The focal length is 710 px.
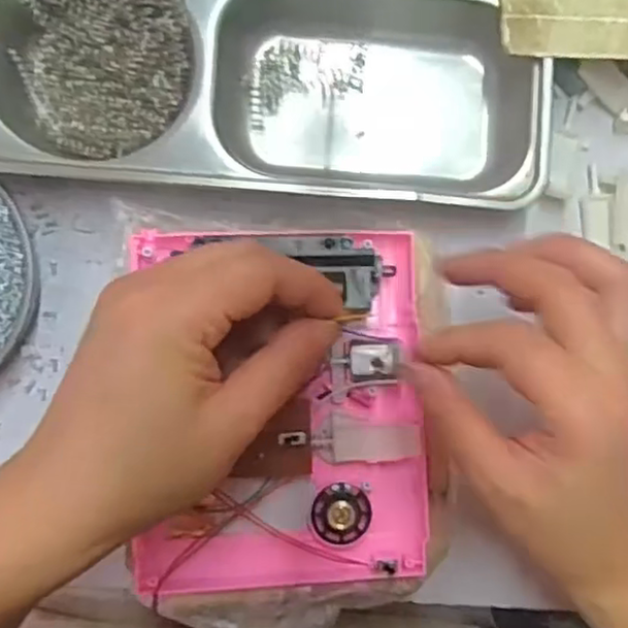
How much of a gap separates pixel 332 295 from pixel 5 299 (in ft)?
0.567

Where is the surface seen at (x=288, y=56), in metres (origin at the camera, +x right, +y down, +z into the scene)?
(-0.012, -0.136, 0.382)

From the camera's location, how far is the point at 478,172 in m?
0.376

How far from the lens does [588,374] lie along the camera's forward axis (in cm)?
24.0

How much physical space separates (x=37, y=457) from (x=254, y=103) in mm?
212

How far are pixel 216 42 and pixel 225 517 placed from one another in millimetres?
227

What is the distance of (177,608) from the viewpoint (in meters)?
0.331

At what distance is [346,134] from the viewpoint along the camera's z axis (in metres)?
0.381

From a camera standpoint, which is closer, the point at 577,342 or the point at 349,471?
the point at 577,342

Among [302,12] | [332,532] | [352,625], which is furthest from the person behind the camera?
[352,625]

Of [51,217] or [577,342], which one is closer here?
[577,342]

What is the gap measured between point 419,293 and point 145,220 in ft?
0.437

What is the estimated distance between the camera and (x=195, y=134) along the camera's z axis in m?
0.351

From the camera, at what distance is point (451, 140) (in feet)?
1.250

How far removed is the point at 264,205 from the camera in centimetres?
36.7

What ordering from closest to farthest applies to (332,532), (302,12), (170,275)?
(170,275) < (332,532) < (302,12)

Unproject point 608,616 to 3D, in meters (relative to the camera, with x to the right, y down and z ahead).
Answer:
(0.120, 0.123, 0.272)

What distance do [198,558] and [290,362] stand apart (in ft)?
0.400

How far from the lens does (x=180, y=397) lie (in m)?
0.238

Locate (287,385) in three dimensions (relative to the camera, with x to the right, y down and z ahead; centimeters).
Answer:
(-0.9, 2.7, 26.4)

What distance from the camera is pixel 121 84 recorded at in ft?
1.191

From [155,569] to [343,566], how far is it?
8.5 centimetres

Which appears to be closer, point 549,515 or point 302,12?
point 549,515
